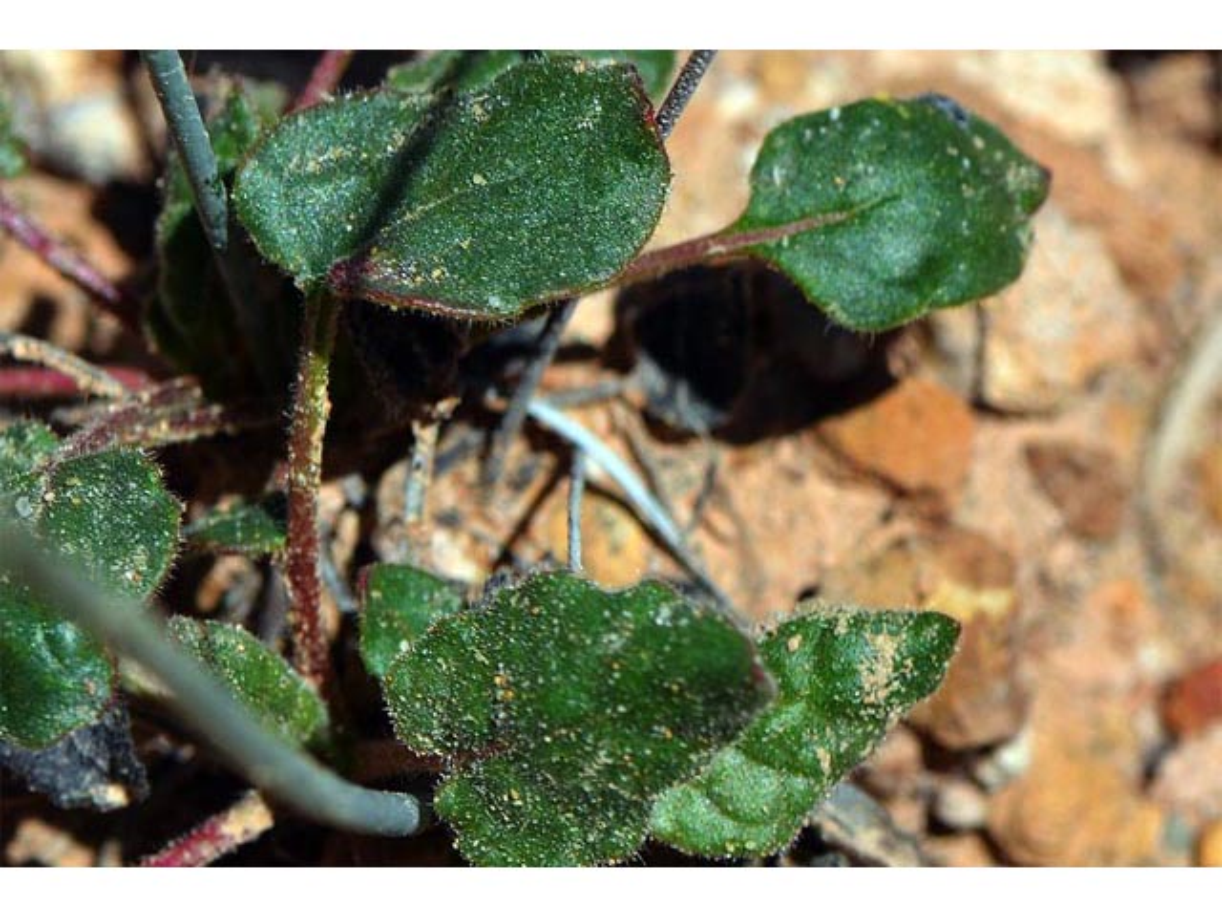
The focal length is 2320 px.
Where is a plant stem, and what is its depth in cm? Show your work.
Position in the image: (568, 308)
Opposite edges: (484, 480), (701, 52)
Size in the image = sqrt((701 - 484)^2 + (480 - 52)^2) = 480 px
Actual size ≈ 2.4 cm
Depth = focal length * actual size / size in the image = 2320 * 2.4 / 480 = 11.6 cm
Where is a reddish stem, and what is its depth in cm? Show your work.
Position in the image: (308, 488)
Opposite edges: (304, 675), (319, 293)
Size in the image = sqrt((319 - 304)^2 + (675 - 293)^2) = 382 px
Actual size ≈ 1.7 cm
Depth = focal length * actual size / size in the image = 2320 * 1.7 / 382 = 10.3 cm
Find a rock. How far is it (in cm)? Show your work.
Position in the image: (972, 604)
Opposite edges: (909, 537), (1005, 738)
Size in the image = sqrt((1005 - 909)^2 + (738 - 537)^2) = 223 px
Actual size ≈ 1.2 cm
Depth = focal length * actual size / size in the image = 2320 * 1.2 / 223 = 12.5 cm
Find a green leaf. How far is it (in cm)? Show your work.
Position in the image: (464, 190)
Opposite edges: (239, 216), (667, 167)
Size in the image = sqrt((667 - 239)^2 + (216 - 167)^2) = 431 px
Actual size ≈ 1.9 cm
Depth = focal length * actual size / size in the image = 2320 * 1.9 / 431 = 10.2 cm
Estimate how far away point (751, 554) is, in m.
0.130
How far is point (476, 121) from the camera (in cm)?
10.3
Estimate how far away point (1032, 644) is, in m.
0.137
